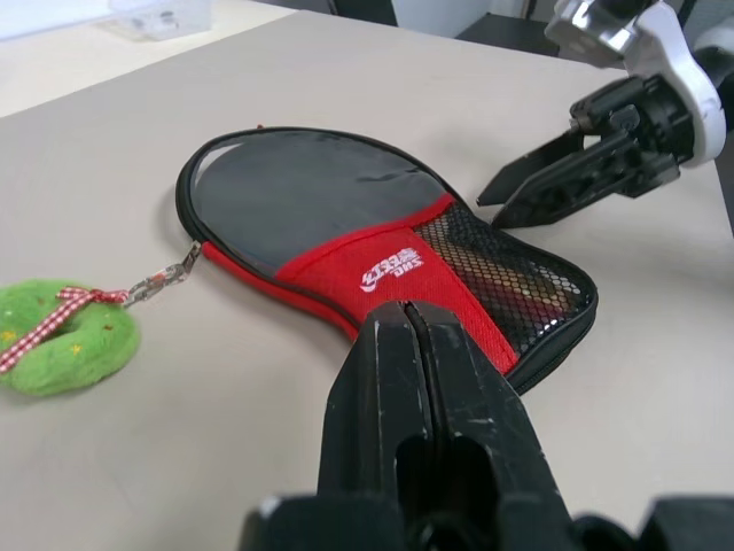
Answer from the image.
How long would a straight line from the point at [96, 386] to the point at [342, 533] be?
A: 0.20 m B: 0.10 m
A: 0.20 m
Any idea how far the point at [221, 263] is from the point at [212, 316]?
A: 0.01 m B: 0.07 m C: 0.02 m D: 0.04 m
D: 0.04 m
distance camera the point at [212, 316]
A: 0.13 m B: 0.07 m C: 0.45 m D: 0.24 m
D: 0.24 m
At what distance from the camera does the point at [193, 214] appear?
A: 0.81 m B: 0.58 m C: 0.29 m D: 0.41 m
C: 0.29 m
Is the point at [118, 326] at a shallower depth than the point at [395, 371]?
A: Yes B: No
B: No
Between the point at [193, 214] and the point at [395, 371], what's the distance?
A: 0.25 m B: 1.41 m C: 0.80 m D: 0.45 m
A: 0.25 m
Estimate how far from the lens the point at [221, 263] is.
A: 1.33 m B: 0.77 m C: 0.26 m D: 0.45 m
C: 0.26 m
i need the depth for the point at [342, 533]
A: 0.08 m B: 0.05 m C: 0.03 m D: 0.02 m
B: 0.05 m
